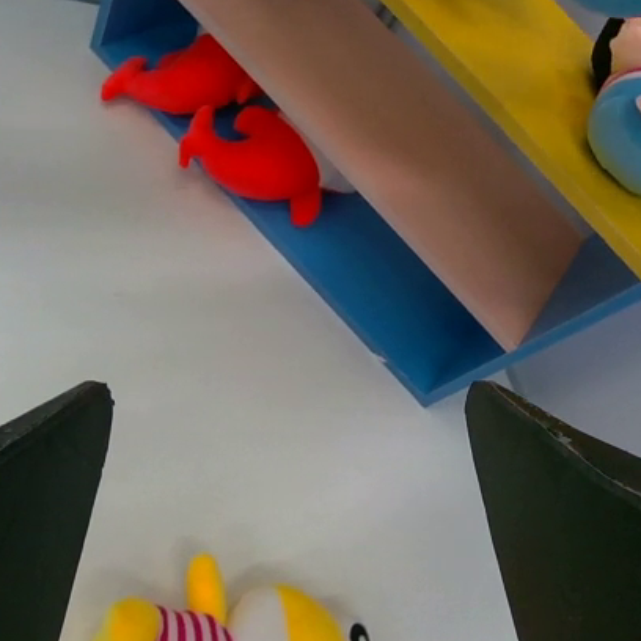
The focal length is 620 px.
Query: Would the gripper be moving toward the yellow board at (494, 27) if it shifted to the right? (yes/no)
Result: Yes
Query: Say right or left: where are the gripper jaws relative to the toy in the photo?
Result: Right
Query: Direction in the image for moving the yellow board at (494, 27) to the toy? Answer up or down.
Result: Down
